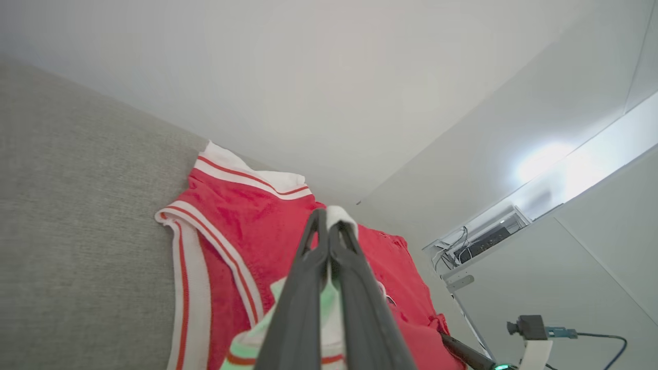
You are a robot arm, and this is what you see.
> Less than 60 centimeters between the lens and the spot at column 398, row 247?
Yep.
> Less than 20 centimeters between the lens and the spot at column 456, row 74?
Nope.
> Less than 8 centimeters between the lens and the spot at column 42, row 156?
Nope.
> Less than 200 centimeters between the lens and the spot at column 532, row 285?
Yep.
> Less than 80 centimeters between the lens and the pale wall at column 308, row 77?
Yep.
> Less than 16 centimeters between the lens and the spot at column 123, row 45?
Nope.
